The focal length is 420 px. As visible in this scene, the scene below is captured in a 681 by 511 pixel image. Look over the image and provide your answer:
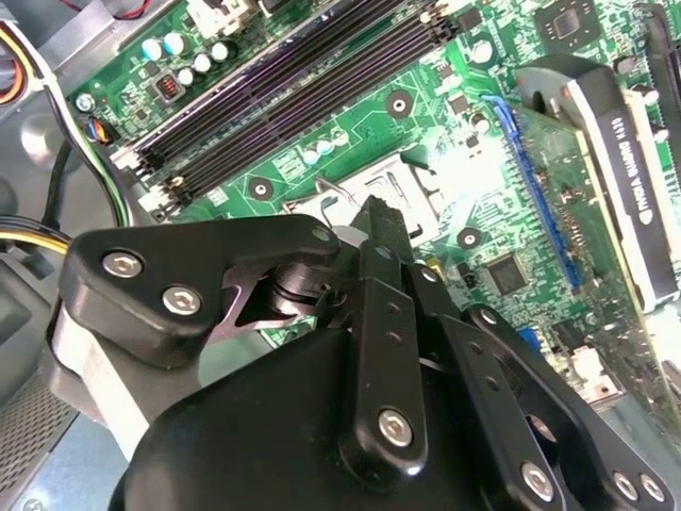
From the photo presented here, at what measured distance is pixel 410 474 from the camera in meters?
0.061

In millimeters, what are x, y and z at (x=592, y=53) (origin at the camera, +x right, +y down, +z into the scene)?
(104, -82, 171)

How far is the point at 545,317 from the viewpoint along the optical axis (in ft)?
0.763

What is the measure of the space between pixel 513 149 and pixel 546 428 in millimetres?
126

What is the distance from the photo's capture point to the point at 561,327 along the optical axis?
23.2 cm

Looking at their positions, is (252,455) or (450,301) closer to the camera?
(252,455)

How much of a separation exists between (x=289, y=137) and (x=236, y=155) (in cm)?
2.7

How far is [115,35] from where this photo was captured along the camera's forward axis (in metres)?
0.182

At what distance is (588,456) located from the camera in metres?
0.085

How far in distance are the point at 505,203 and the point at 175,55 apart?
6.40 inches

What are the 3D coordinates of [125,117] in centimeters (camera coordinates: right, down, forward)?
(-9.8, -6.2, 19.0)

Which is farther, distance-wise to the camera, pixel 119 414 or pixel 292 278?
pixel 292 278

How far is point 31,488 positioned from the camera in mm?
114

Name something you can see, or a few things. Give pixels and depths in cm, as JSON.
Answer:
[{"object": "expansion card", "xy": [628, 159], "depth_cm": 12.1}]

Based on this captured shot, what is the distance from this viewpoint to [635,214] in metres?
0.129

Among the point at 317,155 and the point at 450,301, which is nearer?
the point at 450,301

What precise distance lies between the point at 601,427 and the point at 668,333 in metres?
0.163

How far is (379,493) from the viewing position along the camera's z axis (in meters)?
0.061
